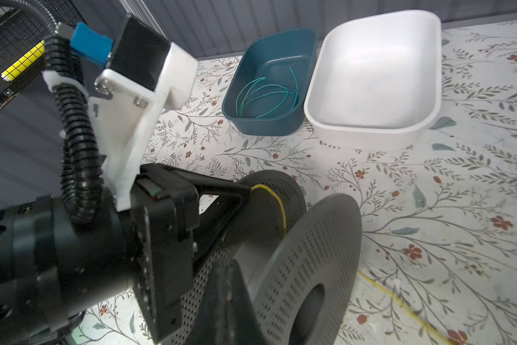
[request] Would the hand remain short of the white bin at (375, 91) following a 20 centimeters forward move along its axis? Return JSON.
[reply] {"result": true}
[request] Where is the yellow strip at (432, 330) left-right relative to the gripper fingers, and how far, in centimetres? Return JSON. Positive means left.
[reply] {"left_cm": -20.7}
[request] Given the wrist camera frame, should the end effector be moved up or down to point directly at the yellow strip at (432, 330)? Return JSON.
[reply] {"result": "down"}
